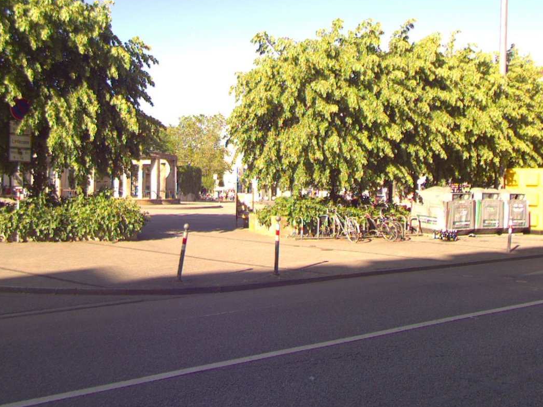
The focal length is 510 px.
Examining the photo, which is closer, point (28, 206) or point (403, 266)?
point (403, 266)

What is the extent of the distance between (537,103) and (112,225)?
17960 mm

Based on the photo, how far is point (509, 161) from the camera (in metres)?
22.0

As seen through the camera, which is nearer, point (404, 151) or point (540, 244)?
point (540, 244)

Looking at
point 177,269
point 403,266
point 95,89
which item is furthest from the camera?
point 95,89

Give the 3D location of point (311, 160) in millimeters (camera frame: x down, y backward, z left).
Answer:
(-1319, -16342, -1212)

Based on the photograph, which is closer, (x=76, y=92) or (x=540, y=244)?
(x=76, y=92)

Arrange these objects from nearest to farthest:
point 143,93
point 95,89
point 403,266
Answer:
point 403,266, point 95,89, point 143,93

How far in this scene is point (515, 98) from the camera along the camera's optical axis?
2209 centimetres

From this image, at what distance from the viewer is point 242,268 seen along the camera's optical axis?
9.98 metres

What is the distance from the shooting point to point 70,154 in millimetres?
13073

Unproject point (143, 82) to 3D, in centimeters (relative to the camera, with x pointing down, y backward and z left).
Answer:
(-356, -1512, 391)

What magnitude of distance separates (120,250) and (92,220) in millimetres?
2453

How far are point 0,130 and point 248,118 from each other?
7.56m

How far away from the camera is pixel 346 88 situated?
52.5 feet

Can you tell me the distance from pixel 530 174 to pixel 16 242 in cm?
1855

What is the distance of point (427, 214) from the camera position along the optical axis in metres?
18.1

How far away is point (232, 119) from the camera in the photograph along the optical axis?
57.5 ft

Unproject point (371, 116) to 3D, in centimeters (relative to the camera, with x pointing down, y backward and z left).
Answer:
(-269, -1684, -318)

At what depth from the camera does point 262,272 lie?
960cm

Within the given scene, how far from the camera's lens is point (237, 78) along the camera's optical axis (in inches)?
672

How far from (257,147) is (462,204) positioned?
23.6 feet

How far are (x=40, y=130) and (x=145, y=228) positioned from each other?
4.49m
